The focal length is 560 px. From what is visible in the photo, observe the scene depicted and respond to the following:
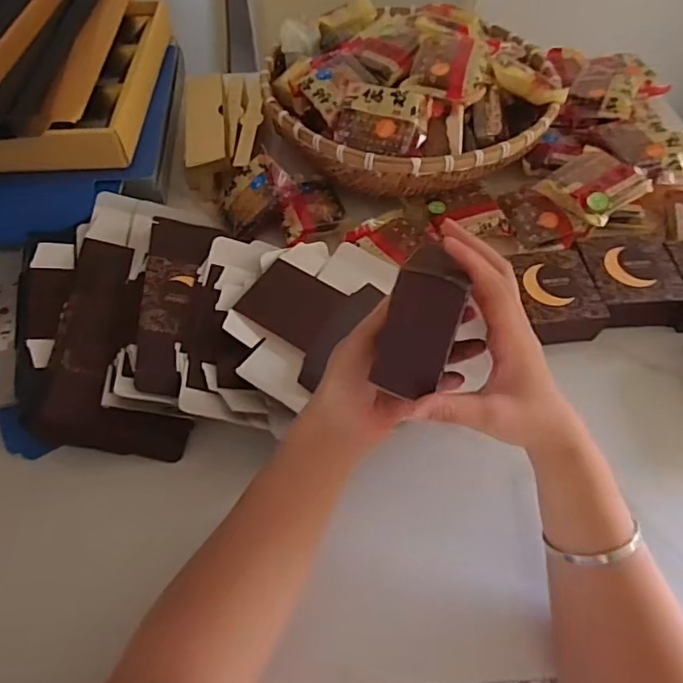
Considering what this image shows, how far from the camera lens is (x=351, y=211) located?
0.665 m

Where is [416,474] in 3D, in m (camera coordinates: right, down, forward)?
(0.061, 0.110, 0.508)

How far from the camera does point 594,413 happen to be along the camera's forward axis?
55.0cm

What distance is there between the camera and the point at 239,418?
1.576ft

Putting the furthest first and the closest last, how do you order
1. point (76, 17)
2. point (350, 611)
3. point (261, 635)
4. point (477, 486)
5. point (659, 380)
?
point (76, 17) → point (659, 380) → point (477, 486) → point (350, 611) → point (261, 635)

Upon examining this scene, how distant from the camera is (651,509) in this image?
1.712ft

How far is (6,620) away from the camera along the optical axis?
18.48 inches

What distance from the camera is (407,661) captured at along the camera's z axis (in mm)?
461

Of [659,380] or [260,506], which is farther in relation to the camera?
[659,380]

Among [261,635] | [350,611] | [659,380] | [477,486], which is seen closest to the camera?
[261,635]

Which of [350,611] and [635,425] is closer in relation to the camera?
[350,611]

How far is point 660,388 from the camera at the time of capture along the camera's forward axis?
0.561 meters

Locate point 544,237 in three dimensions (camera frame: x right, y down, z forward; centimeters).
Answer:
(21.8, -11.9, 62.0)

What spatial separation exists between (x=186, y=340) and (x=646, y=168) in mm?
547

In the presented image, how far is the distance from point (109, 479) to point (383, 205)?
42.8 centimetres

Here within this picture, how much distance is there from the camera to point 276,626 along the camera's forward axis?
0.412 meters

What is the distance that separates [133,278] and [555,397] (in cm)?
39.6

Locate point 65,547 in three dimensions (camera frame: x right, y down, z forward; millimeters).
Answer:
(-248, 179, 502)

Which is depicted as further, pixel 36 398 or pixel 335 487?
pixel 36 398

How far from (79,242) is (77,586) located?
12.92 inches

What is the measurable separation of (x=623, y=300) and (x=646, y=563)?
0.248m

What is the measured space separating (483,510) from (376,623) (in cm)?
12.7

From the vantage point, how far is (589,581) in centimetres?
41.0
